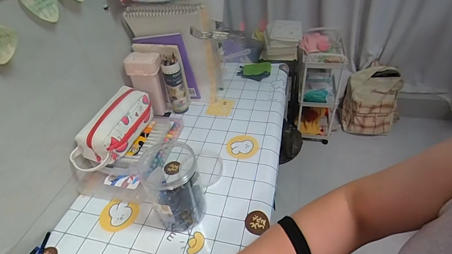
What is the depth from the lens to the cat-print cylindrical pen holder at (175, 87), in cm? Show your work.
Edges: (167, 55), (182, 113)
Physical size across the view ~ 16.6 cm
Size in the image = sqrt((182 - 167)**2 + (113 - 55)**2) = 60 px
Focal length ~ 270 px
Distance = focal length * physical size / size in the image = 270 * 16.6 / 60 = 74.7 cm
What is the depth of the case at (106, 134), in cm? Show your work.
Edges: (148, 93), (76, 169)
Physical size across the view ~ 23.3 cm
Size in the image = sqrt((148 - 76)**2 + (169 - 93)**2) = 105 px
Distance = focal length * physical size / size in the image = 270 * 23.3 / 105 = 59.9 cm
